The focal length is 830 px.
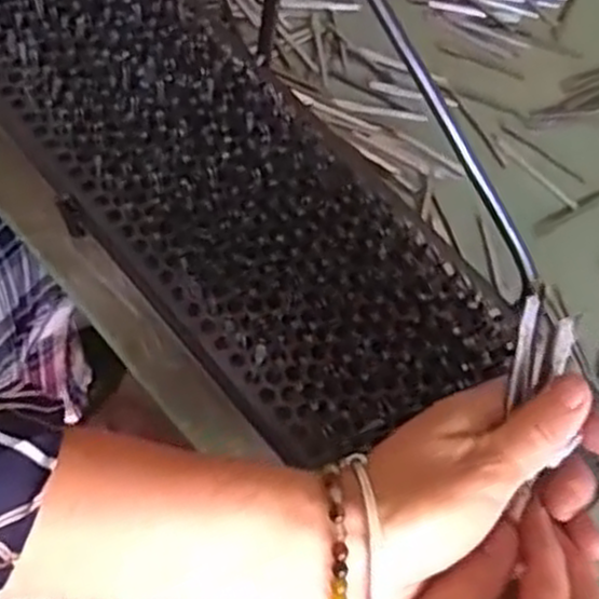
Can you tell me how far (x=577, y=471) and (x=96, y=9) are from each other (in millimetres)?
360

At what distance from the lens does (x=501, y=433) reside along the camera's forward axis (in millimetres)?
336

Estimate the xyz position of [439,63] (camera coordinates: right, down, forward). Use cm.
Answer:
(10.1, -17.1, 59.2)

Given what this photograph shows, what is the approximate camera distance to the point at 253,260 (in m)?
0.446

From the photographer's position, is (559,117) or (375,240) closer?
(375,240)

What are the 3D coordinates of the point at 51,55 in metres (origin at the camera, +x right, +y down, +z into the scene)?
(-0.148, -0.146, 0.471)

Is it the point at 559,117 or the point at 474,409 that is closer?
the point at 474,409

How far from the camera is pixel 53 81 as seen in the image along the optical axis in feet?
1.540

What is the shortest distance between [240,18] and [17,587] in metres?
0.423

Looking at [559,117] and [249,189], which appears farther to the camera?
[559,117]

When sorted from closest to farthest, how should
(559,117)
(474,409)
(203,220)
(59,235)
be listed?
(474,409) < (203,220) < (59,235) < (559,117)

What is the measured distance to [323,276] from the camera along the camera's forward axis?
1.456 feet

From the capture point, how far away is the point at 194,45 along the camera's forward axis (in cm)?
47.9

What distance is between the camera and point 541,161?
58.0 centimetres

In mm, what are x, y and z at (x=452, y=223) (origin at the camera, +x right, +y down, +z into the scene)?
(99, -52, 554)

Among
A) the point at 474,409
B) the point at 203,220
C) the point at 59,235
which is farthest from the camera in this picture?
the point at 59,235

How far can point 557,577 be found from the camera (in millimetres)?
329

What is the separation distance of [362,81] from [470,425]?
1.041ft

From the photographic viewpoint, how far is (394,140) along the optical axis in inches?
22.32

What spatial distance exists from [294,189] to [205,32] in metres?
0.118

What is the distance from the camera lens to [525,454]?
331mm

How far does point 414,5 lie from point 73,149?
0.294 m

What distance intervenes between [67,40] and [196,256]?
15.7cm
